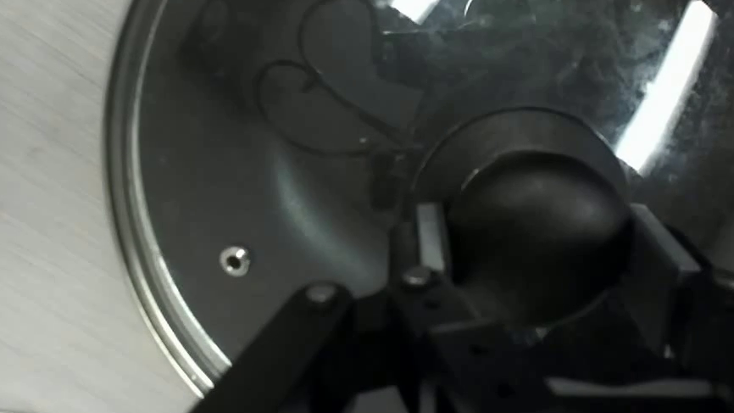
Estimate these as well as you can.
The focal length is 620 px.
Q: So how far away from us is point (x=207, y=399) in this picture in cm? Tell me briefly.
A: Looks like 9.5 cm.
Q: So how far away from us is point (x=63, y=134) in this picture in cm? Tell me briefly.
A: Looks like 33.3 cm.
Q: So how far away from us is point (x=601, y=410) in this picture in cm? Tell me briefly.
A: Looks like 9.1 cm.
